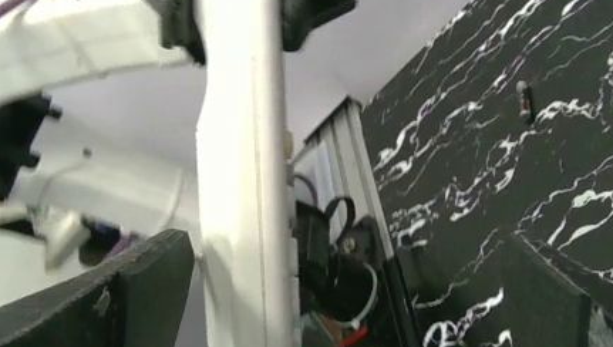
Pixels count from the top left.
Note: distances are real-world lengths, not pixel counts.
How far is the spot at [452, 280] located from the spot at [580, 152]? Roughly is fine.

16 centimeters.

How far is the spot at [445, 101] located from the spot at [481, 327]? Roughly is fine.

28 centimeters.

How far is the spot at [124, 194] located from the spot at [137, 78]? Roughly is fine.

35 centimeters.

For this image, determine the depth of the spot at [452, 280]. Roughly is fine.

54 centimeters.

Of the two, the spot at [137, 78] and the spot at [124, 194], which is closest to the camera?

The spot at [124, 194].

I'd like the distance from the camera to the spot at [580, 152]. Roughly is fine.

49 centimeters.

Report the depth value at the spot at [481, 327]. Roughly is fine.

49 centimeters.

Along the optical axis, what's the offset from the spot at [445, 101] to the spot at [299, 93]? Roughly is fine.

15 centimeters.

